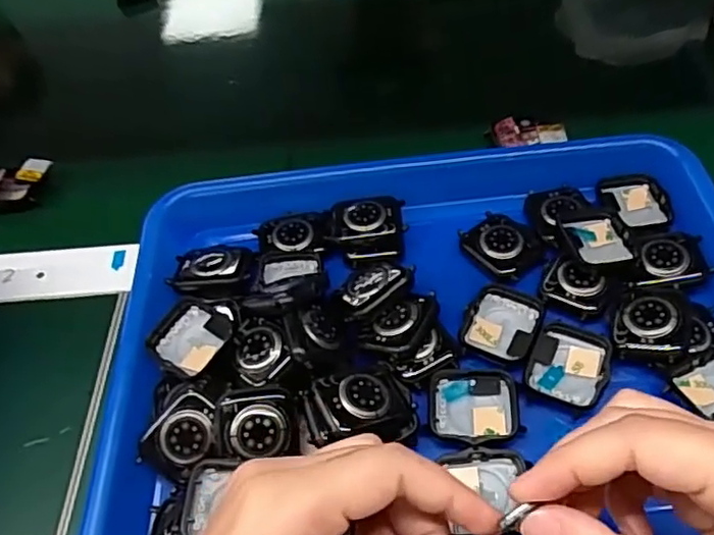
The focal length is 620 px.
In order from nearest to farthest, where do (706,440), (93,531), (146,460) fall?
(706,440)
(93,531)
(146,460)

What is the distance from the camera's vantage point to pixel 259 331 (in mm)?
309

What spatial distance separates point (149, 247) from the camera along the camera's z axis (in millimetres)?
360

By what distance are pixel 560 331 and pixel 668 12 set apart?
0.63 metres

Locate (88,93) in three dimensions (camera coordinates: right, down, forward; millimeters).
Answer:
(-623, -406, 1485)

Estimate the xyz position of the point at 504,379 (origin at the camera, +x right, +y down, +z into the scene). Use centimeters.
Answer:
(7.3, 5.6, 30.2)

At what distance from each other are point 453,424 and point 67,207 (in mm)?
1417

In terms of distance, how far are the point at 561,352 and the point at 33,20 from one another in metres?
1.44

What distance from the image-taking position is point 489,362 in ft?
1.01

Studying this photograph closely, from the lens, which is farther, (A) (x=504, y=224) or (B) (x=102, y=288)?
(B) (x=102, y=288)

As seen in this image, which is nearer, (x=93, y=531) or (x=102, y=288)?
(x=93, y=531)

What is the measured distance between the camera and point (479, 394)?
302 millimetres

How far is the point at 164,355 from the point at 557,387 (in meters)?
0.20

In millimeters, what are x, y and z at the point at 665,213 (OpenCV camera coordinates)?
(182, -32, 356)

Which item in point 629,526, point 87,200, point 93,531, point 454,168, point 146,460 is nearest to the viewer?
point 629,526

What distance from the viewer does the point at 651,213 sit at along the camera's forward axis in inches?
14.25

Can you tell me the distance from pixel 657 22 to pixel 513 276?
1.996ft

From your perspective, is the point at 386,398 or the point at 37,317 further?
the point at 37,317

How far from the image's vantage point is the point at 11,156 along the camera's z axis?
4.888 ft

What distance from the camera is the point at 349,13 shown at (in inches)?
43.99

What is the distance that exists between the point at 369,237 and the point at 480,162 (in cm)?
12.1

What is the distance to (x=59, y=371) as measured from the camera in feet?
1.44

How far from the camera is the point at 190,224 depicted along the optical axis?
0.39 m
